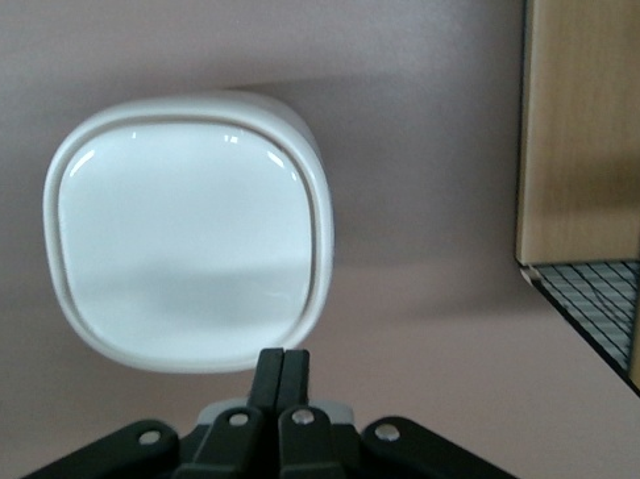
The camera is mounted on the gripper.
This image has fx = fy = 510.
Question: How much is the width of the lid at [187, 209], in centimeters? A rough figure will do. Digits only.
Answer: 13

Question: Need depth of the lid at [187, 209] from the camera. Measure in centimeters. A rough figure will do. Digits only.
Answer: 23

